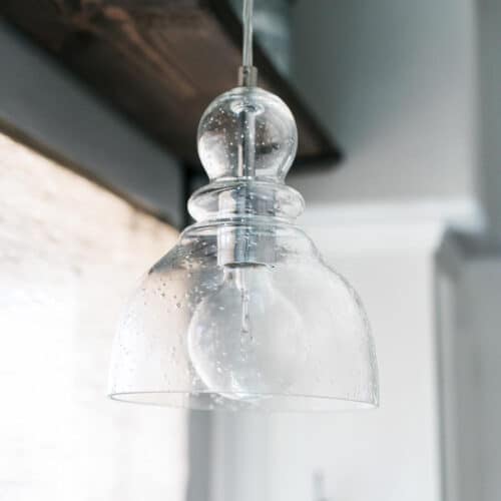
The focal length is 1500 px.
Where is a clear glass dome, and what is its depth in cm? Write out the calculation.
Location: (244, 289)
Edge pixels: (244, 87), (244, 406)
Apparent size = 406 - 87 = 319 px
True size ≈ 23.5 cm
Depth = focal length · true size / apparent size = 1500 · 23.5 / 319 = 110.5 cm
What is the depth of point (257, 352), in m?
1.09
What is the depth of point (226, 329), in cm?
110.1
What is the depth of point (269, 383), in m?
1.09
